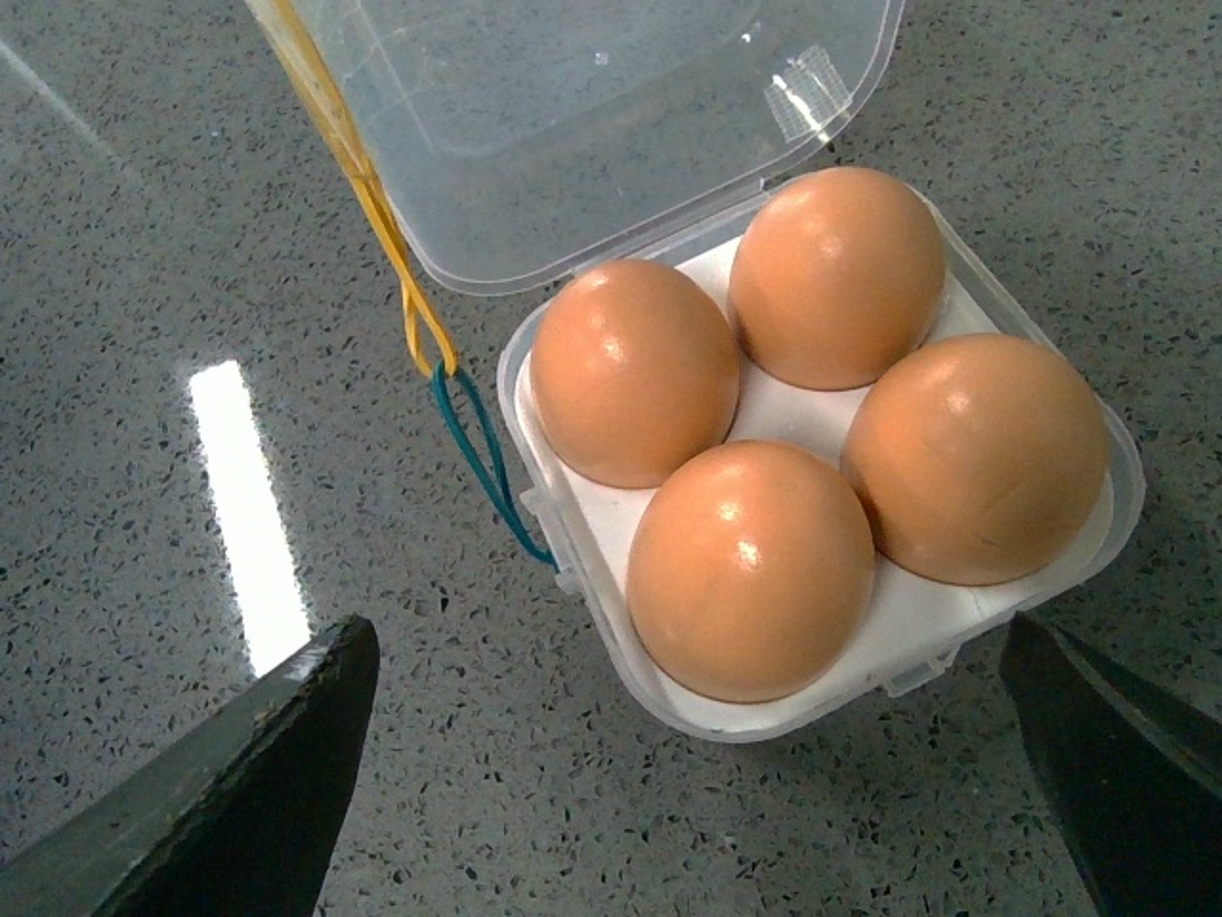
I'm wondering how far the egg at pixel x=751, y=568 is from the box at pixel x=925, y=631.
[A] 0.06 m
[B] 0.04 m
B

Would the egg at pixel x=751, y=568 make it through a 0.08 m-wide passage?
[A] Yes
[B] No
A

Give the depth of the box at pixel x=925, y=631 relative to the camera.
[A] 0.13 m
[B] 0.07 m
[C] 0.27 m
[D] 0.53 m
A

